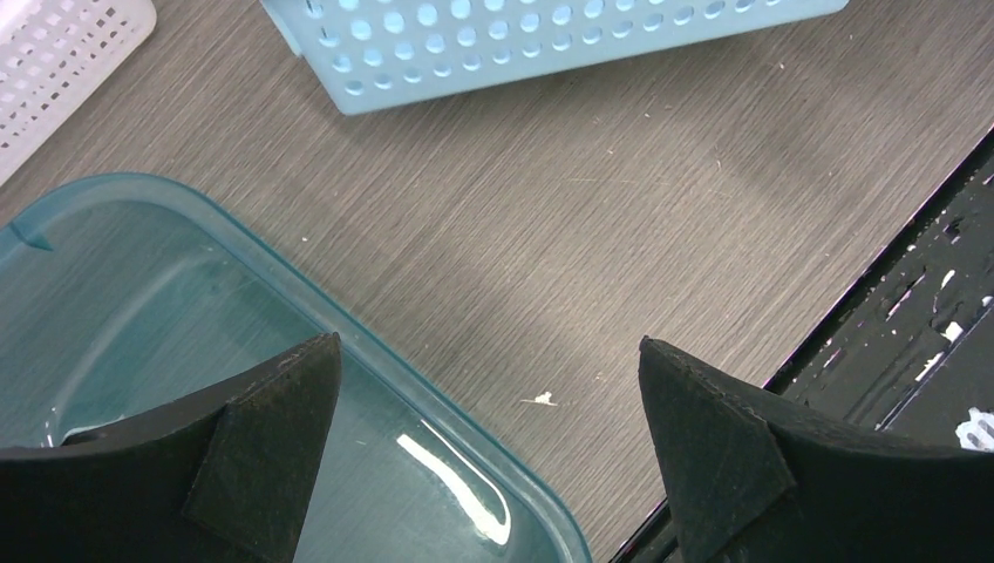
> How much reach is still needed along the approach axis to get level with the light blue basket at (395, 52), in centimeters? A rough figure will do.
The light blue basket at (395, 52) is 15 centimeters ahead.
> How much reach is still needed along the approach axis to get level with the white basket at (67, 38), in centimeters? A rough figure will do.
The white basket at (67, 38) is 24 centimeters ahead.
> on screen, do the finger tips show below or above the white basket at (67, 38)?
The finger tips appear below the white basket at (67, 38) in the picture.
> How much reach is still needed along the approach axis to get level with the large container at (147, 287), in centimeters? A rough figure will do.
The large container at (147, 287) is 13 centimeters ahead.
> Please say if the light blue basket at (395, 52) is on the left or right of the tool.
Pretty sure it's left.
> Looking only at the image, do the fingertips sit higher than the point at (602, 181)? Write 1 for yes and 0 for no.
0.
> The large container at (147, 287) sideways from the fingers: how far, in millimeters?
Close to 231 millimeters left.
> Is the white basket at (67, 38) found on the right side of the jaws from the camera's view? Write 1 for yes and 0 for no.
0
